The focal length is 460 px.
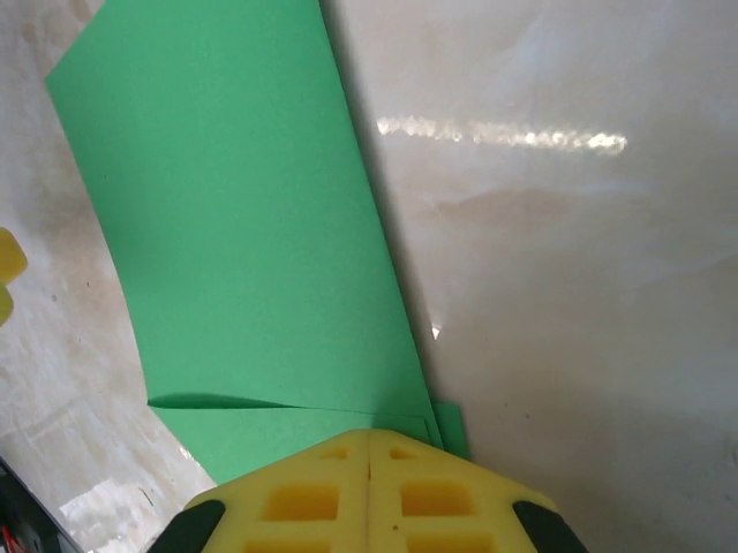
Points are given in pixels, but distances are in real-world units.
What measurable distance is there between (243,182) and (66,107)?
0.085 metres

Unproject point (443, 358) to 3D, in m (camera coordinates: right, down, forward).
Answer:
(0.014, 0.014, 0.084)

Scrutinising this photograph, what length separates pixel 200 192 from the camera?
0.362ft

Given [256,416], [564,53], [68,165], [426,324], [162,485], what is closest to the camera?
[564,53]

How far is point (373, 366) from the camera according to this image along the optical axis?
0.091 metres

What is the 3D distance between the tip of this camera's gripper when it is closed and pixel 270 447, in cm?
4.0

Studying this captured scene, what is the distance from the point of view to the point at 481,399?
0.081m

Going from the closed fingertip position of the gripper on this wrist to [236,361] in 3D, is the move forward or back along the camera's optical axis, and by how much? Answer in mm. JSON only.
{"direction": "forward", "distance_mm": 26}

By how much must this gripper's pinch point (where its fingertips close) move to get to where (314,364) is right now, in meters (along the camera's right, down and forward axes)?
(-0.013, -0.017, 0.008)

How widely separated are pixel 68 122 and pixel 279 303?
0.331 feet

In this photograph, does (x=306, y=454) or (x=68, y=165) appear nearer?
(x=306, y=454)

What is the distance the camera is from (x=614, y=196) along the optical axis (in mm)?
61

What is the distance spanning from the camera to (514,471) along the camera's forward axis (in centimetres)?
8.1

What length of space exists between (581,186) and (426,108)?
2.7 centimetres

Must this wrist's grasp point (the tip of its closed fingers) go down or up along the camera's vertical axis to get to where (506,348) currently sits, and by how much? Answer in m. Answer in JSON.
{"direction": "up", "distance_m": 0.024}

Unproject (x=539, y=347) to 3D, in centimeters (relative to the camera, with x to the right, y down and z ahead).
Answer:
(2.7, 1.1, 7.2)

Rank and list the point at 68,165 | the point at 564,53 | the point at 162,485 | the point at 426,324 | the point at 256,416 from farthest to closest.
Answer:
the point at 162,485, the point at 68,165, the point at 256,416, the point at 426,324, the point at 564,53

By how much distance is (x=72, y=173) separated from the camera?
0.151m

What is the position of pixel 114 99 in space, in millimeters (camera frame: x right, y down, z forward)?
(-70, -50, 123)

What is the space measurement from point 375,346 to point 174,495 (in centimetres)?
13.1

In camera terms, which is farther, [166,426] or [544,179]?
[166,426]

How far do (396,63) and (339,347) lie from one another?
0.180 ft

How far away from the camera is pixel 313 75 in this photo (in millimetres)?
82

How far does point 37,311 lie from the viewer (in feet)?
0.684

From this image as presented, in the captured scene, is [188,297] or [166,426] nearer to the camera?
[188,297]

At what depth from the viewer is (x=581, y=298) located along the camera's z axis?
6.7 centimetres
